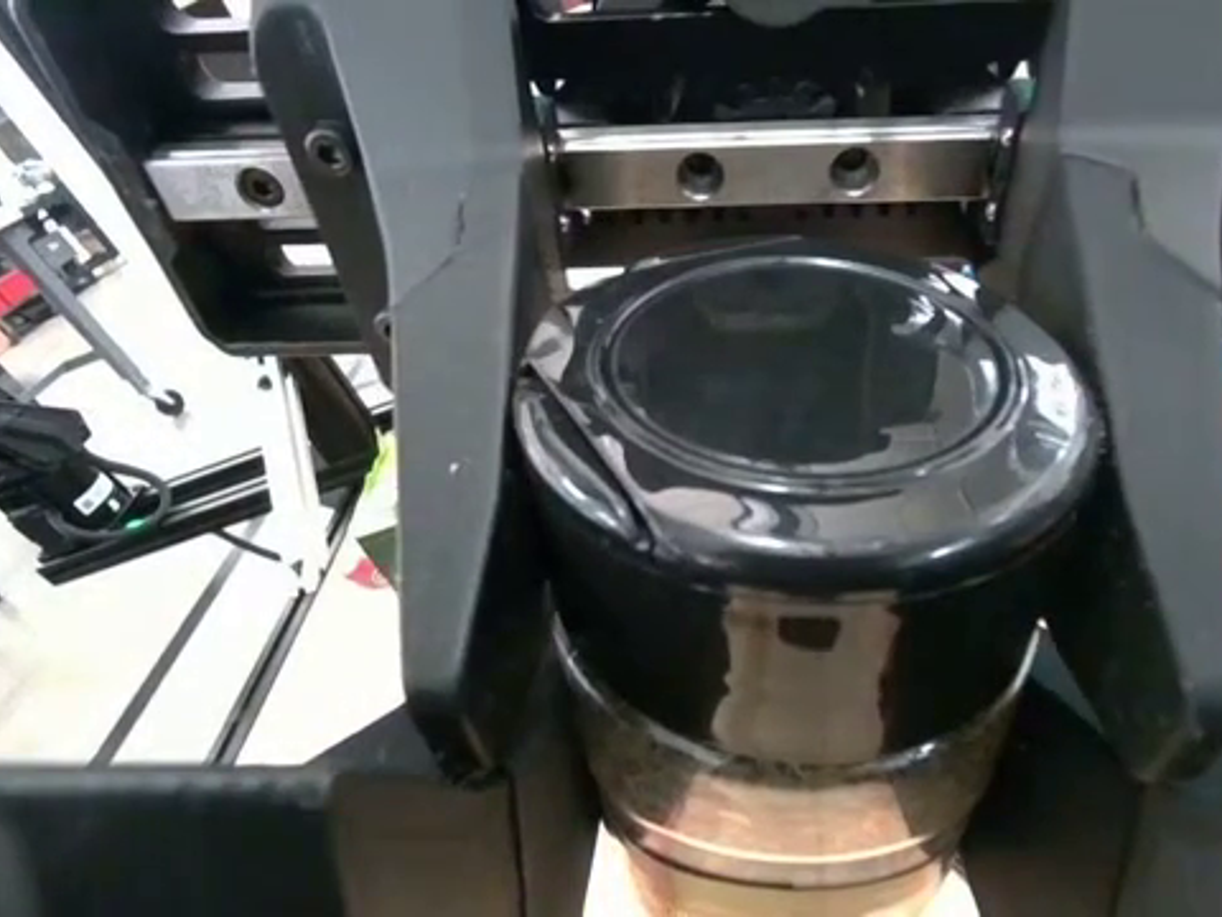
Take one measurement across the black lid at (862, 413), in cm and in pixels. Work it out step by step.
Actual size ≈ 4.2 cm
Edges: (518, 413), (1093, 413)
Apparent size = 1093 − 518 = 575 px
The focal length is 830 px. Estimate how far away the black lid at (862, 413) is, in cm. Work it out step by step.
Distance from the camera = focal length × actual size ÷ apparent size = 830 × 4.2 ÷ 575 = 6.1 cm
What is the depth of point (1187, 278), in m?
0.068
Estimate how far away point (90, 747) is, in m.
2.022
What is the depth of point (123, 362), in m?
3.422
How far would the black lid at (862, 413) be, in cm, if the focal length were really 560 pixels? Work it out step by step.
Distance from the camera = focal length × actual size ÷ apparent size = 560 × 4.2 ÷ 575 = 4.1 cm
